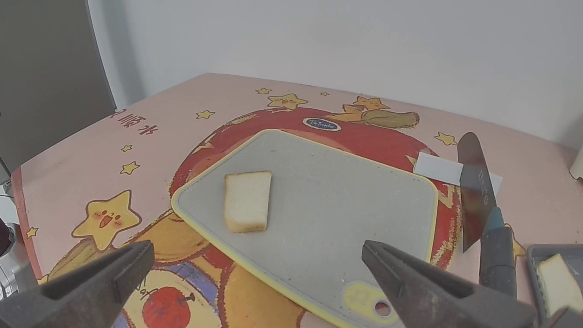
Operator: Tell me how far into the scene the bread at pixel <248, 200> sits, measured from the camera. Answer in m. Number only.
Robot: 0.222
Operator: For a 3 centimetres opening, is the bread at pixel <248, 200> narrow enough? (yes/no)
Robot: no
